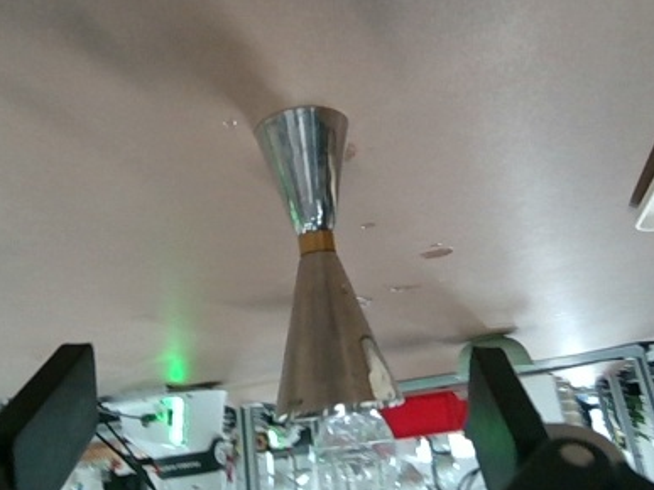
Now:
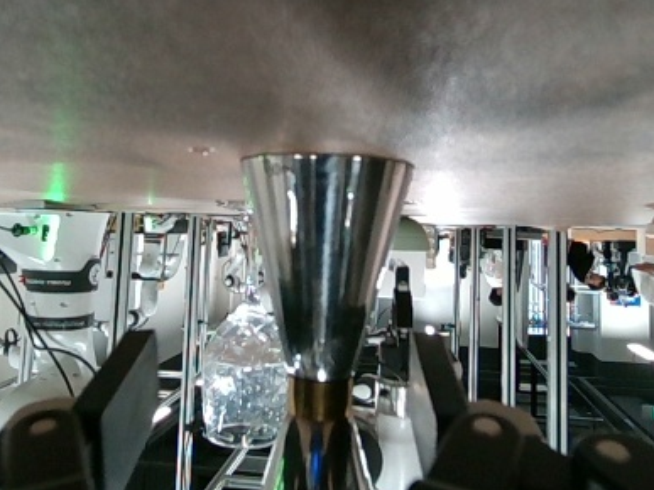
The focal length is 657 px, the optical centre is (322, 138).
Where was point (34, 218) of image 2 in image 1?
[159, 405]
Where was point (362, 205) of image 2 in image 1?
[316, 136]
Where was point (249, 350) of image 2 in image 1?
[352, 436]
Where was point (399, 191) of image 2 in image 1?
[338, 130]
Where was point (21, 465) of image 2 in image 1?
on the gripper
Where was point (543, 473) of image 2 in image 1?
on the gripper
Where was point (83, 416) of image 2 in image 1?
on the gripper
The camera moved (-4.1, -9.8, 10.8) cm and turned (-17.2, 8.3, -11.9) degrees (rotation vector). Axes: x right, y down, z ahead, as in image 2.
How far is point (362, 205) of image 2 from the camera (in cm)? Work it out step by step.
Same point in image 1: (316, 136)
Lens distortion: small
Corrected for the turn = (316, 136) rotated by (17.2, -8.3, 11.9) degrees = (239, -79)
Parallax in y = -79 - 205 = -284 px
Pixels from centre = -79 - 138 = -217 px
Depth = (focal length * move down - pixels from centre * move ahead) / parallax = (657 * (-9.8) - (-217) * 10.8) / (-284) = (-6438.6 - (-2343.6)) / (-284) = -4095 / (-284) = 14.4 cm
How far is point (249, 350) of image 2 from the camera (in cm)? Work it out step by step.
Same point in image 1: (352, 436)
Lens distortion: small
Corrected for the turn = (352, 436) rotated by (17.2, -8.3, 11.9) degrees = (220, 214)
Parallax in y = 214 - 350 = -136 px
Pixels from centre = 214 - 138 = 76 px
Depth = (focal length * move down - pixels from centre * move ahead) / parallax = (657 * (-9.8) - 76 * 10.8) / (-136) = (-6438.6 - 820.8) / (-136) = -7259.4 / (-136) = 53.4 cm
